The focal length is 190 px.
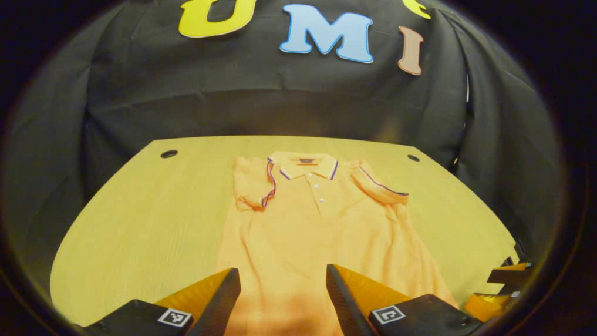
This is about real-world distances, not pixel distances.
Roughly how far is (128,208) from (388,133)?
93.8cm

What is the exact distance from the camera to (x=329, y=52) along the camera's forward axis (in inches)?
23.01

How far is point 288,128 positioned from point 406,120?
0.54 m

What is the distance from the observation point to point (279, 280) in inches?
7.52

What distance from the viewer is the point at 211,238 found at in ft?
0.79

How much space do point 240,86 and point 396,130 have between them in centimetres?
67.7

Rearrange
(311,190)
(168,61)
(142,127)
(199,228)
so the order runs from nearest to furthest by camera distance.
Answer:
1. (199,228)
2. (311,190)
3. (168,61)
4. (142,127)

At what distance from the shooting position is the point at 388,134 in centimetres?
76.2

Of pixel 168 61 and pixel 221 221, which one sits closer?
pixel 221 221

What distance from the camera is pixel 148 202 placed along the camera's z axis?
0.929 feet

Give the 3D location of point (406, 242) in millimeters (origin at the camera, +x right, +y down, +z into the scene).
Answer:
(185, 134, 254)

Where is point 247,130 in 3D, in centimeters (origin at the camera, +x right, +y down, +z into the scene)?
(-19.5, -17.0, 69.8)

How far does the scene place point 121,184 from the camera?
0.31 metres

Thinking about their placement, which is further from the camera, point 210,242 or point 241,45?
point 241,45

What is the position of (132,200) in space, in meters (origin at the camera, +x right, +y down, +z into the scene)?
(-0.349, 0.068, 0.277)

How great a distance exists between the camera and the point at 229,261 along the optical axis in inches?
8.07

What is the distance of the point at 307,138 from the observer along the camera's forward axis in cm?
67.3

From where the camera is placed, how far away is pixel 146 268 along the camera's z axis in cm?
16.1

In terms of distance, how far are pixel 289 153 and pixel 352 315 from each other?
470mm

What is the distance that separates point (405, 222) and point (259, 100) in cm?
63.4

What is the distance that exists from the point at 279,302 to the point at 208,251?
127 mm

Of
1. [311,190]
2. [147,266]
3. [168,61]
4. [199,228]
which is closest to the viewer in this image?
[147,266]

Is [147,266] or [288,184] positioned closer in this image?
[147,266]
